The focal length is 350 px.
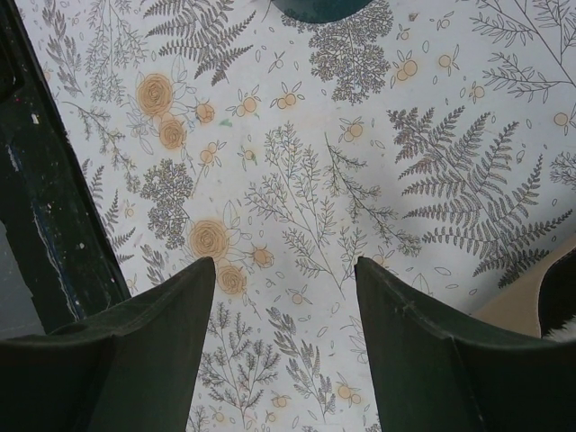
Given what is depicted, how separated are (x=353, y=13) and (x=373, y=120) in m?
0.084

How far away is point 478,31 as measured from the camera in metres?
0.250

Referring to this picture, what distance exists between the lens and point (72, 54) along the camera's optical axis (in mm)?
356

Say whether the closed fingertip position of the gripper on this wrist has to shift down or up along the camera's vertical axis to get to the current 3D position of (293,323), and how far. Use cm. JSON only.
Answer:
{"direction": "down", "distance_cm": 7.2}

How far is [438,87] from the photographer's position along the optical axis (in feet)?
0.855

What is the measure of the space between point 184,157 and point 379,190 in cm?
17.8

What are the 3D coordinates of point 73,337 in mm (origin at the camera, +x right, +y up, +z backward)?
(-41, -22, -66)

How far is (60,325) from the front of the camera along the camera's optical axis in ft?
1.292

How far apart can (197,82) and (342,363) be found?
0.278 metres

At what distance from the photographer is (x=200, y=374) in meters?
0.345

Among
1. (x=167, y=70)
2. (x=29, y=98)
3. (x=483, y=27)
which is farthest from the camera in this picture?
(x=29, y=98)

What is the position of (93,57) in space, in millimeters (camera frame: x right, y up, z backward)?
(-195, 162, -349)

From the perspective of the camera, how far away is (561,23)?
23.5cm

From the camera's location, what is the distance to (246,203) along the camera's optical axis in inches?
12.37

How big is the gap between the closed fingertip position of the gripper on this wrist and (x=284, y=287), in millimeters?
166

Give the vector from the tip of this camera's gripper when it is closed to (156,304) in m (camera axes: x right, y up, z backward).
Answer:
(-0.033, -0.003, 0.057)

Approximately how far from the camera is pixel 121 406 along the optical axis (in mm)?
69

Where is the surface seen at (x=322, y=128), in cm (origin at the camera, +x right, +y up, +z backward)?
(2.8, 7.5, -28.8)

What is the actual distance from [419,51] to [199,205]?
0.223 metres

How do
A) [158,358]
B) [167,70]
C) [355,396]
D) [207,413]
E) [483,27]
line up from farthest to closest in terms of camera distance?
[207,413] > [167,70] > [355,396] > [483,27] > [158,358]

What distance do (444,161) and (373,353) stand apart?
188 millimetres

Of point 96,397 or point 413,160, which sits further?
point 413,160

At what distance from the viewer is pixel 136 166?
13.57 inches

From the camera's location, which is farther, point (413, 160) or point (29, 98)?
point (29, 98)

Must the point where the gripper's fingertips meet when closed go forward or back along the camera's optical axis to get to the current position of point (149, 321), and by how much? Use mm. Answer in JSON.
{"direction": "back", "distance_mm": 68}

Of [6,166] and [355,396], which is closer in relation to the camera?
[355,396]

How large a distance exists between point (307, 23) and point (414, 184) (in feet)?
0.509
